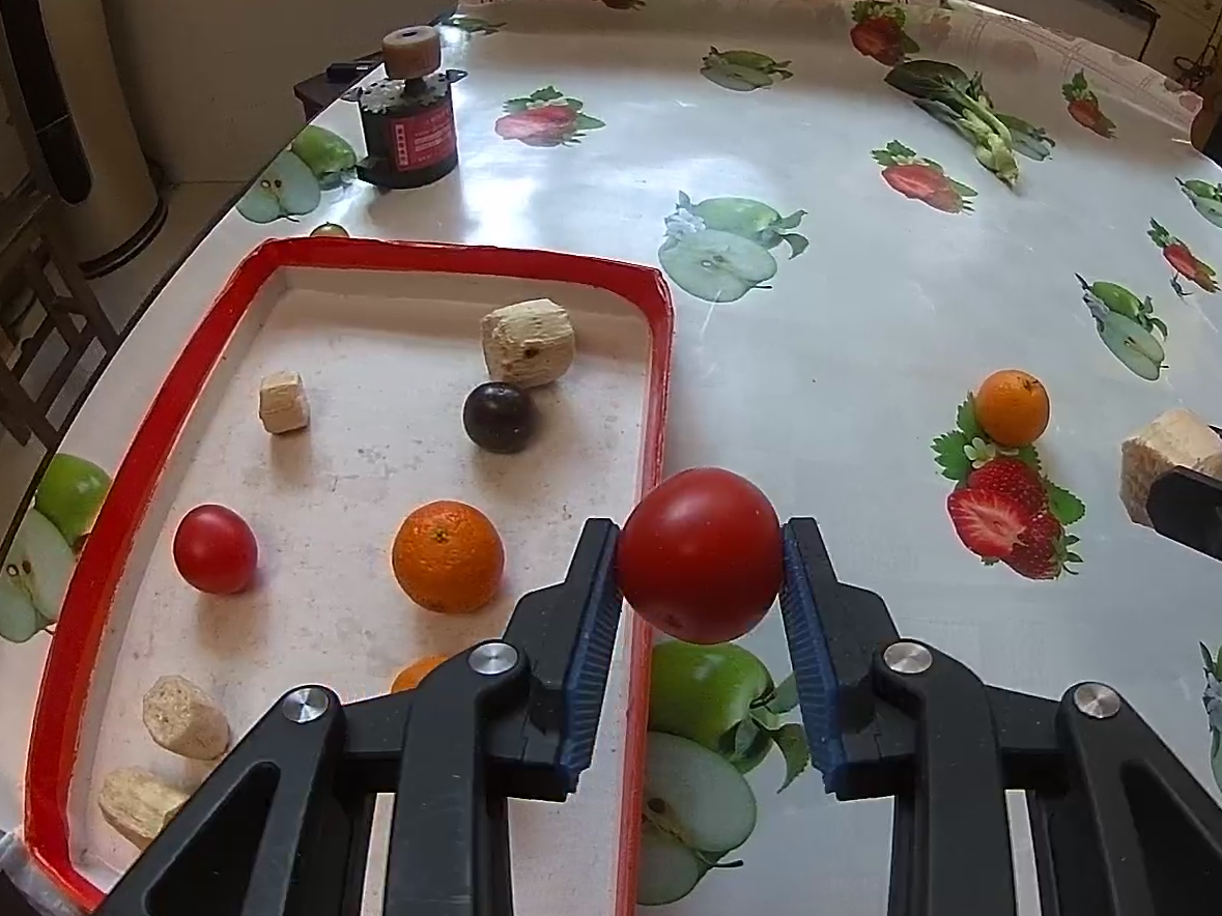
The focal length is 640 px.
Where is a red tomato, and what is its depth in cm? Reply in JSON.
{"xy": [700, 555], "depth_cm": 10.5}
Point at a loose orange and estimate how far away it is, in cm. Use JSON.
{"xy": [1015, 406], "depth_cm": 25.6}
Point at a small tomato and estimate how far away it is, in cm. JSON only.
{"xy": [214, 547], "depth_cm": 16.3}
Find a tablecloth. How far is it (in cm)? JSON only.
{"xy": [831, 275], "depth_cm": 33.3}
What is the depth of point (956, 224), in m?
0.387
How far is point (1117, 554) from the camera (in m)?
0.237
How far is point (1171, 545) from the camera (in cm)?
24.2
